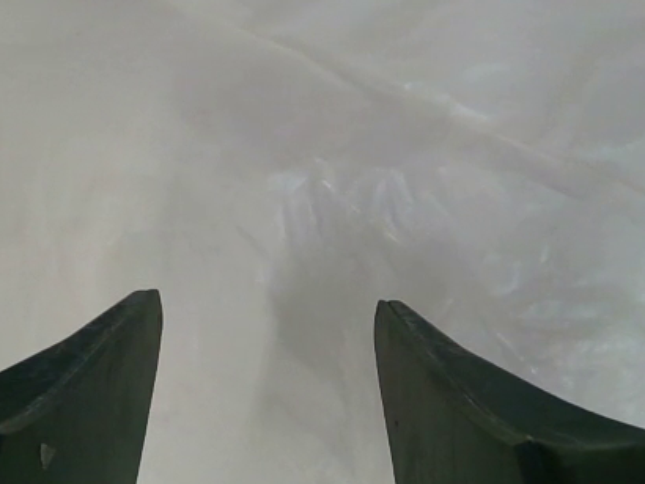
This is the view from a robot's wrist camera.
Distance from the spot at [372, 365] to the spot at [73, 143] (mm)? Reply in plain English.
About 160 millimeters.
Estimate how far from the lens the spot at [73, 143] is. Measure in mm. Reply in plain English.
It's 264 millimeters away.
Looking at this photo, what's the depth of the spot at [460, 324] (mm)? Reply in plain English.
227 millimeters, roughly.
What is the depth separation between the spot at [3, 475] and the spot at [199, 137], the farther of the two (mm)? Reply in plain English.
189 millimeters farther.
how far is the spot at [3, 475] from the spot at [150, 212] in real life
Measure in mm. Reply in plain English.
Roughly 199 millimeters in a straight line.
